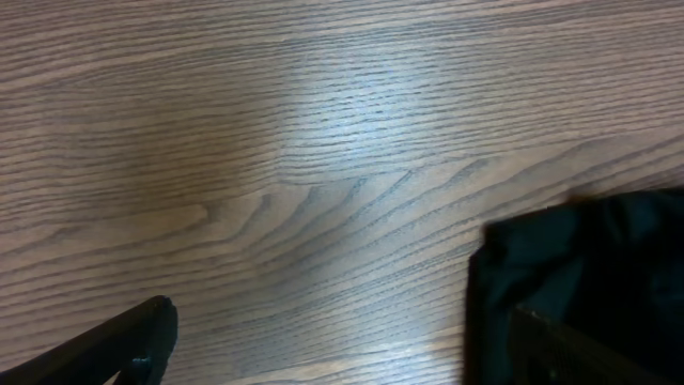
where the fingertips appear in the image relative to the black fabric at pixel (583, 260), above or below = below
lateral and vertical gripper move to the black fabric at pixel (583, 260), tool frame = right by 175 mm / down by 82 mm
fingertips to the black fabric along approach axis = 133 mm
